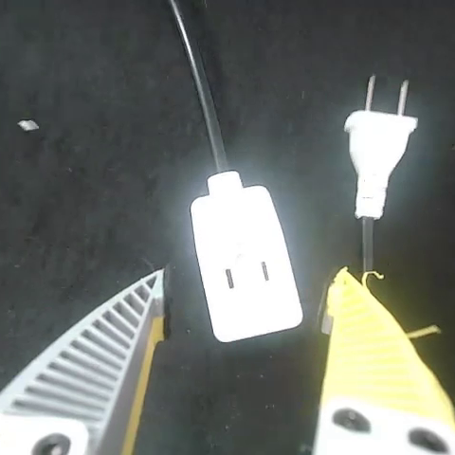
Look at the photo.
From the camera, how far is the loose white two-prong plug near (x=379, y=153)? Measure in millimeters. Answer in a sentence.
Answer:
The depth of the loose white two-prong plug near (x=379, y=153) is 162 mm.
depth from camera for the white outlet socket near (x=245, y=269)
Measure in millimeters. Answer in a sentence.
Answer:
Looking through the camera, the white outlet socket near (x=245, y=269) is about 138 mm away.
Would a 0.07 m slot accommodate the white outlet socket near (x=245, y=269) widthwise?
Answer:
Yep.
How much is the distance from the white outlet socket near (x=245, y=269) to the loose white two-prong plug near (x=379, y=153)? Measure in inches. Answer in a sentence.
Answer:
Measured point to point, the white outlet socket near (x=245, y=269) and the loose white two-prong plug near (x=379, y=153) are 3 in apart.
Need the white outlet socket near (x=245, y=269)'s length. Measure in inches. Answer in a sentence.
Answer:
The length of the white outlet socket near (x=245, y=269) is about 2 in.
